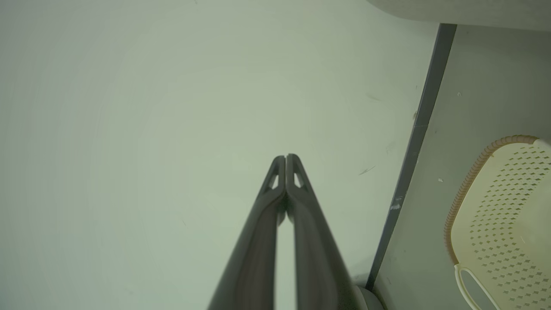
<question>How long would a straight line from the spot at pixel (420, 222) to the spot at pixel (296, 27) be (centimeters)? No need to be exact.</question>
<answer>Roughly 71 centimeters.</answer>
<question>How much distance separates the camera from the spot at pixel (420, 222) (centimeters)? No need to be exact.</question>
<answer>Depth: 70 centimeters.</answer>
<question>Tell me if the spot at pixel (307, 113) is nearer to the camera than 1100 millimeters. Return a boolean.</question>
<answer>True</answer>
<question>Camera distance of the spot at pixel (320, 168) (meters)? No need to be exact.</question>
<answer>The camera is 0.67 meters from the spot at pixel (320, 168).</answer>
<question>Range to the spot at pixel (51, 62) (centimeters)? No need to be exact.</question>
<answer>It's roughly 42 centimeters from the lens.</answer>
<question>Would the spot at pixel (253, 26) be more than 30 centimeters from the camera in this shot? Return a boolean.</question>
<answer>True</answer>
